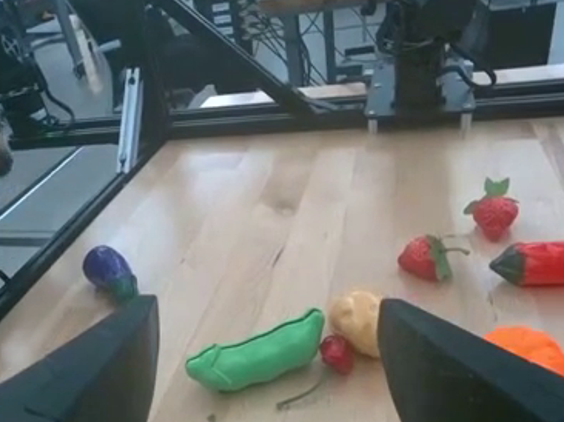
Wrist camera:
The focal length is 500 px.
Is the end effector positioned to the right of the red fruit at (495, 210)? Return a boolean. false
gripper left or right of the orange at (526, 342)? left
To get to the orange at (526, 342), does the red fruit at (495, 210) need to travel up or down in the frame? down
